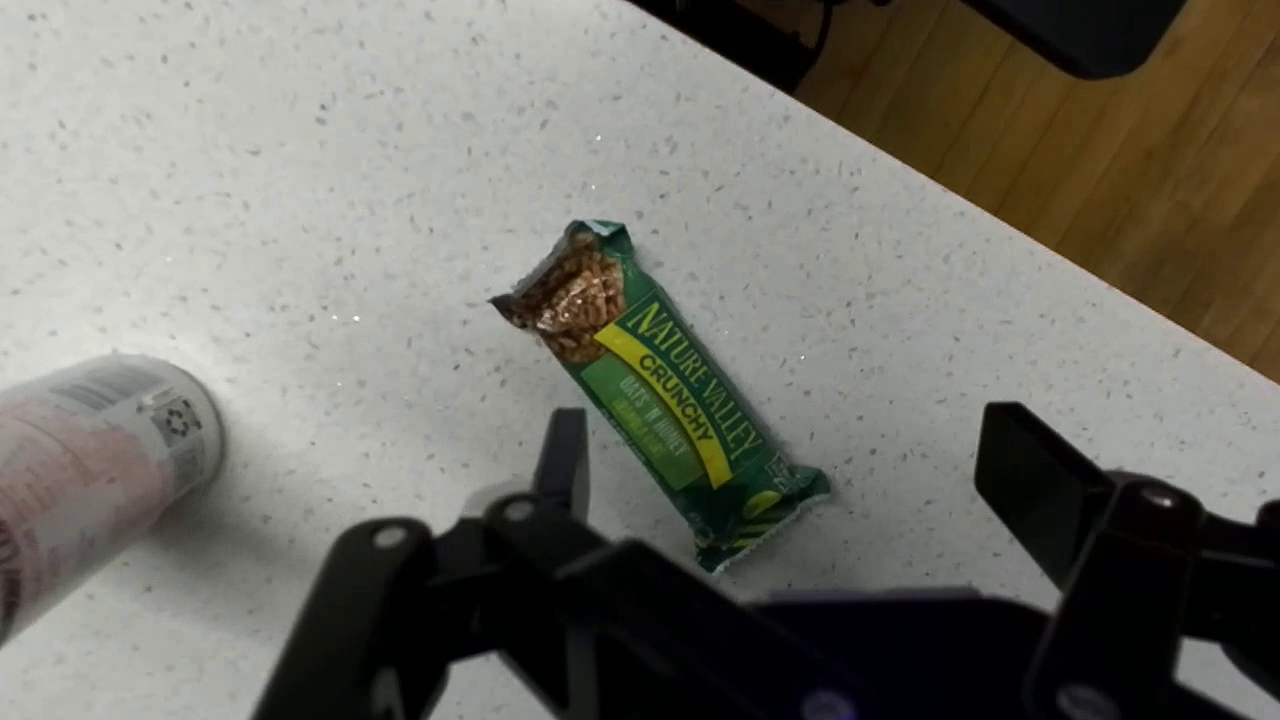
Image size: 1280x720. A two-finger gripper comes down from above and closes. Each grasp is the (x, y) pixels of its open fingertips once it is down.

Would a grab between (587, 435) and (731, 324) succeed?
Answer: Yes

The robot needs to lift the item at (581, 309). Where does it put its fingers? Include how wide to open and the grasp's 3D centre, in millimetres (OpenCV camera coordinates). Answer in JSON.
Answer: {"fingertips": [[601, 447], [741, 342]], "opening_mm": 61, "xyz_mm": [8, 15, 254]}

